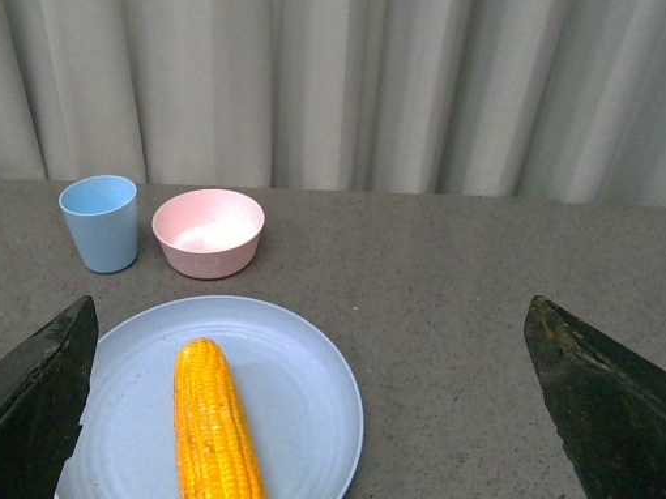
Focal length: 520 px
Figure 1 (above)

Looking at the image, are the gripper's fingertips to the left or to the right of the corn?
right
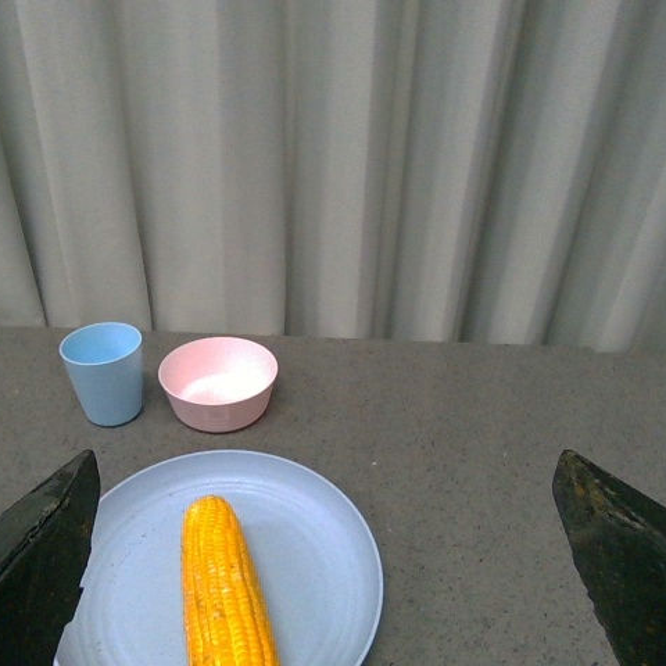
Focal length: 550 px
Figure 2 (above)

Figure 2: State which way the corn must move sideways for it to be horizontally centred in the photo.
right
